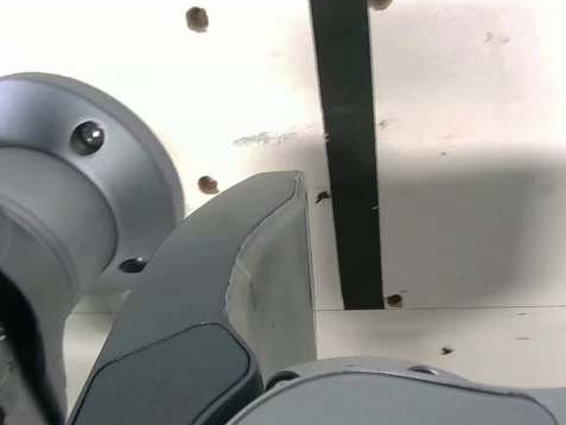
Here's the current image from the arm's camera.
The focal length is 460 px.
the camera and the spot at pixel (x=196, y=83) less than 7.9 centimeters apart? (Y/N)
N.
